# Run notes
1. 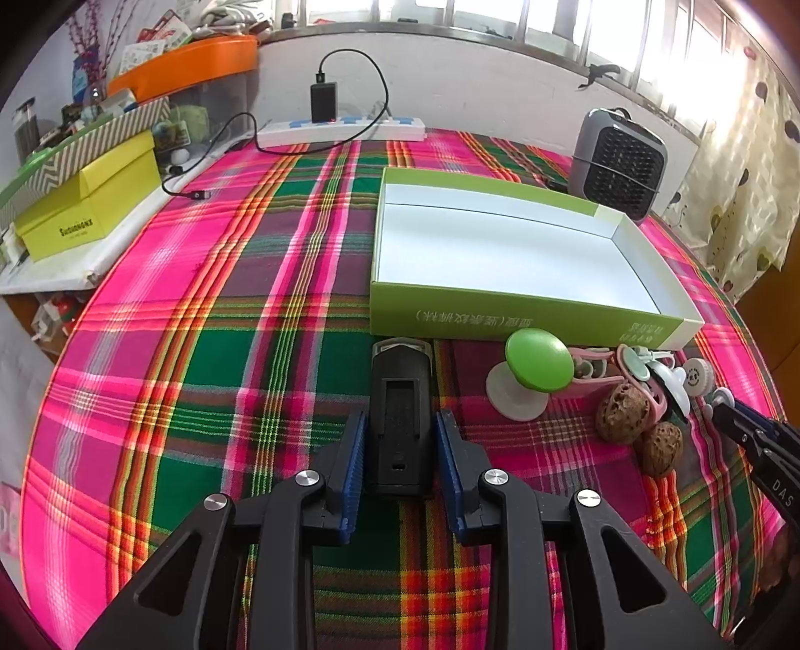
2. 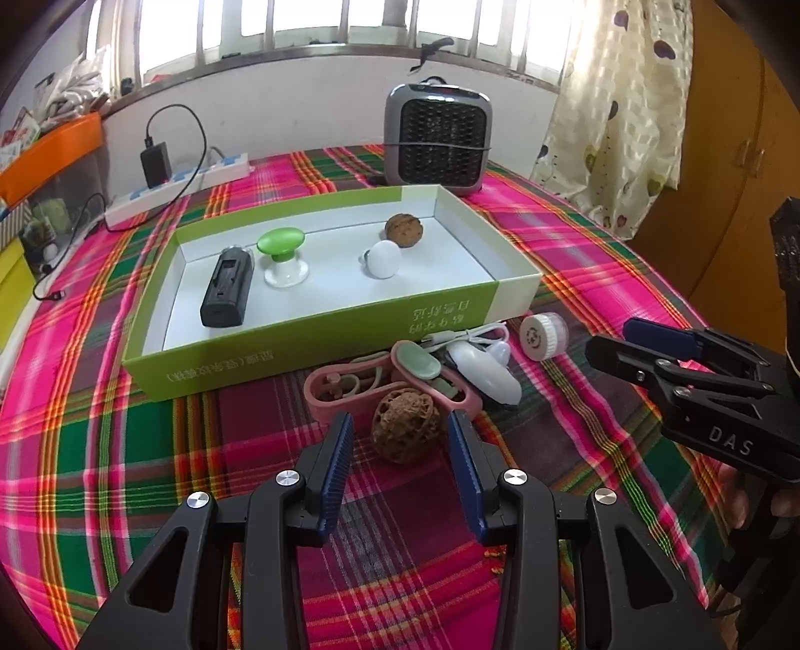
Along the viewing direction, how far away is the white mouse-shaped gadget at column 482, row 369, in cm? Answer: 13.2
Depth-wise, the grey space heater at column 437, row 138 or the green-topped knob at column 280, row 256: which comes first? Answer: green-topped knob
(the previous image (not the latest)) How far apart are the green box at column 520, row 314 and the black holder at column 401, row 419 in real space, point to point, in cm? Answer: 7.7
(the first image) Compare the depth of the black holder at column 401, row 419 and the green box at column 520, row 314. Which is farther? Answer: green box
